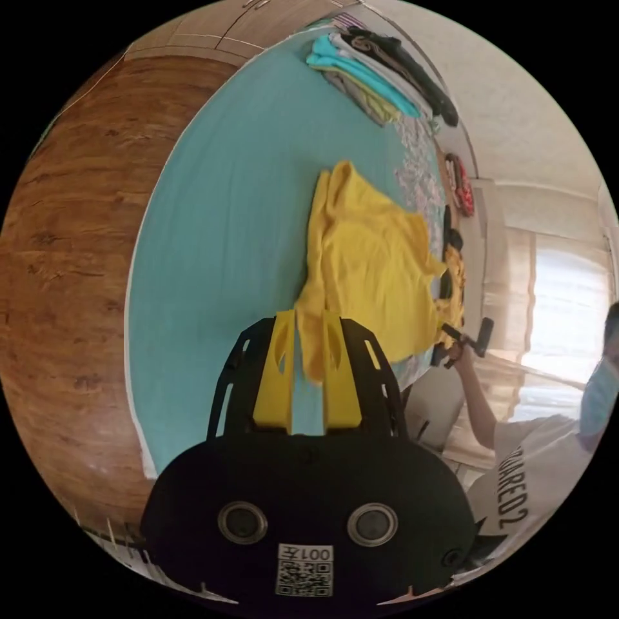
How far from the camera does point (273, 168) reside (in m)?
0.159

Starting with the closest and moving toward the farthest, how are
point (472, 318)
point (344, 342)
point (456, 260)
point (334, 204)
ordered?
point (344, 342) < point (334, 204) < point (456, 260) < point (472, 318)

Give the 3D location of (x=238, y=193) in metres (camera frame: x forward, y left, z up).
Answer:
(0.141, 0.070, 0.116)

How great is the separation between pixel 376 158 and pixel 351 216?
0.758ft

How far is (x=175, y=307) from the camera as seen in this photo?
122mm

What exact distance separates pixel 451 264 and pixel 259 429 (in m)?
0.967

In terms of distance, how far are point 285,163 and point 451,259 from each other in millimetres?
875

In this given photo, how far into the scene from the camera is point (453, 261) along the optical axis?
711 mm

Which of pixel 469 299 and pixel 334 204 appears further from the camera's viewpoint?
pixel 469 299

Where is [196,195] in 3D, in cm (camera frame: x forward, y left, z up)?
(11.7, 10.0, 10.3)

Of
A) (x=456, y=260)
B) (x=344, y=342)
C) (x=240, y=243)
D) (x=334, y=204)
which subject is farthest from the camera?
(x=456, y=260)

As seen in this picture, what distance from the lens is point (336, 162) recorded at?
216 mm

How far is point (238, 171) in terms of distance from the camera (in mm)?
136

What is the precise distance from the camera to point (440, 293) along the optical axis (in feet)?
2.159

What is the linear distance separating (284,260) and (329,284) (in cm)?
5.5

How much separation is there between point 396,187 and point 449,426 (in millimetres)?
2212

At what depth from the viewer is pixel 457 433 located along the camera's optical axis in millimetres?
1288

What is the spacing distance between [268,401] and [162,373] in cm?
11.9

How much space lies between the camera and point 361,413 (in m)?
0.064

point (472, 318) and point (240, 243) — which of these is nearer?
point (240, 243)

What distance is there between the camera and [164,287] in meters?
0.114

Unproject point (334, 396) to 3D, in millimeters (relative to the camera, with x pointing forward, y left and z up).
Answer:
(70, -9, -33)

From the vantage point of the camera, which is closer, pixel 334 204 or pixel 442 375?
pixel 334 204
